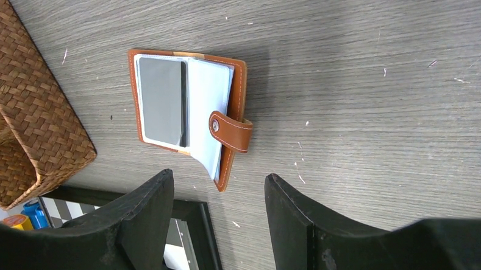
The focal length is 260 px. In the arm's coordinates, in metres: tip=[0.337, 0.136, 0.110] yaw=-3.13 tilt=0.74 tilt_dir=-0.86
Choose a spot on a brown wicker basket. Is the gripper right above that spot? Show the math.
Brown wicker basket: pixel (29, 146)
Spot straight below the gripper: (276, 134)
Error right in the picture ≈ -0.272 m
Error up in the picture ≈ -0.036 m
Picture right, in the arm's axes = (cos(yaw), sin(yaw)) = (cos(-3.13), sin(-3.13)) = (-1.000, -0.012)
Picture up, in the arm's axes = (-sin(yaw), cos(yaw)) = (0.012, -1.000)
Move = error right × picture right + error up × picture up = -0.272 × (-1.000, -0.012) + (-0.036) × (0.012, -1.000) = (0.272, 0.039) m
Target = tip + move = (0.337, 0.136) + (0.272, 0.039) = (0.609, 0.175) m
Distance to move = √(0.272² + 0.039²) = 0.275 m
Lined up (within 0.02 m)? 0.275 ≥ 0.02, so no
